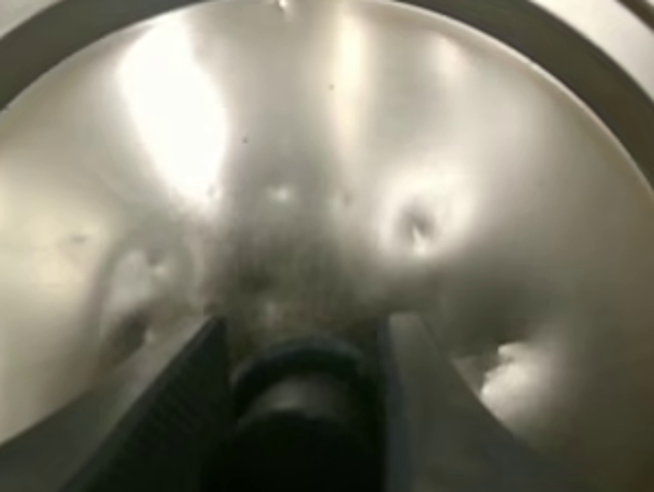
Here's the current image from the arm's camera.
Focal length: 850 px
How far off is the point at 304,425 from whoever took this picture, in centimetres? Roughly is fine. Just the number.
11
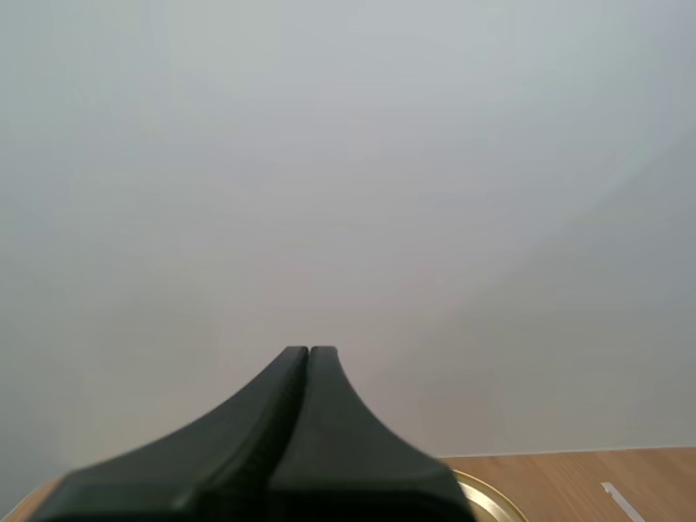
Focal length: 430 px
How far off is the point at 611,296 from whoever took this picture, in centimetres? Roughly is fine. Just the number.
51
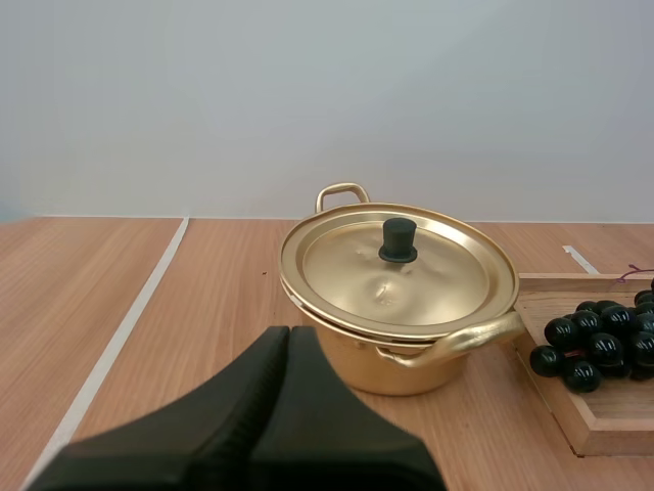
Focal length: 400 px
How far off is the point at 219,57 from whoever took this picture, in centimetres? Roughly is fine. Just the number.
40
